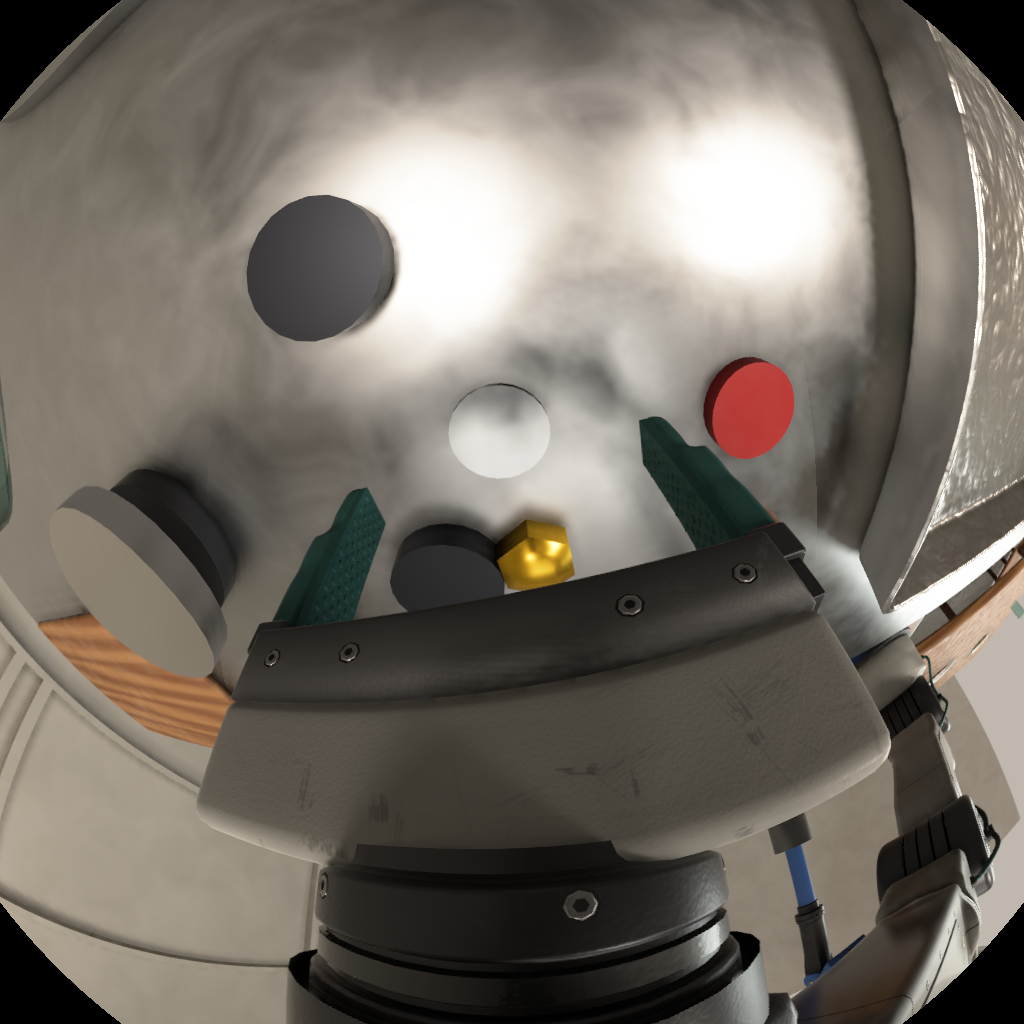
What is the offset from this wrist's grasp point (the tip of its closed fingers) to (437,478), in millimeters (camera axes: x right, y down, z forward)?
(-33, -1, 37)

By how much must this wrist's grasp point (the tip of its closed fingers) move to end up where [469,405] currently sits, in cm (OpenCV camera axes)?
(-1.5, -3.1, 1.2)

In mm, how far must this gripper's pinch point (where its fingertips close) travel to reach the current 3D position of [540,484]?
45

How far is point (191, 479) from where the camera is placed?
18.0cm

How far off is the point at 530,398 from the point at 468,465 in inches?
1.70

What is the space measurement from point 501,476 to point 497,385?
45mm

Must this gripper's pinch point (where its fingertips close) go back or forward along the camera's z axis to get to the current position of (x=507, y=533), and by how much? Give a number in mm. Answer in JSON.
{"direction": "forward", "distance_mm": 58}

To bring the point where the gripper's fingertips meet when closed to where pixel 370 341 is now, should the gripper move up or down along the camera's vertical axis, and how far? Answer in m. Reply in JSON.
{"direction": "up", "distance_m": 0.058}

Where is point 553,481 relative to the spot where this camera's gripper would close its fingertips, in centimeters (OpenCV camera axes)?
(2.4, 0.0, 4.0)

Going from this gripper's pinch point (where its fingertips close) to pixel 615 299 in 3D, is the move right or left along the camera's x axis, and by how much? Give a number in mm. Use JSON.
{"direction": "right", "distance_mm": 47}

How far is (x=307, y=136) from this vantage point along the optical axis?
90 mm

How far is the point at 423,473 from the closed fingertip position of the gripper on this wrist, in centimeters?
5.3

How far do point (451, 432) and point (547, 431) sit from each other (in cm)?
4.3

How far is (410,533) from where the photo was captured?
208 millimetres

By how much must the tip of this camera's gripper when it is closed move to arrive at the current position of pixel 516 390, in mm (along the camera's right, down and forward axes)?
(5, -37, 9)

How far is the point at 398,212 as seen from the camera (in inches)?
4.61

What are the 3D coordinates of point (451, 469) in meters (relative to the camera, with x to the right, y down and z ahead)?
(-0.029, -0.021, 0.186)

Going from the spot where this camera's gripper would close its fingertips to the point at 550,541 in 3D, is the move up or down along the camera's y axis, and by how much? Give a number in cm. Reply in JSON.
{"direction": "down", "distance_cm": 3.0}

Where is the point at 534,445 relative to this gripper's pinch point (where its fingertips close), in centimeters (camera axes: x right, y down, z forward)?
(1.4, -1.5, 2.4)

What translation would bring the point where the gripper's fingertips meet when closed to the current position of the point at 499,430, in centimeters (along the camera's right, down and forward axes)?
(-0.2, -2.1, 1.9)
